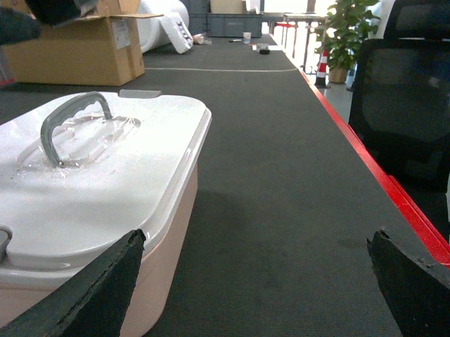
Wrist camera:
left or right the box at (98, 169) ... left
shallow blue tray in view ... no
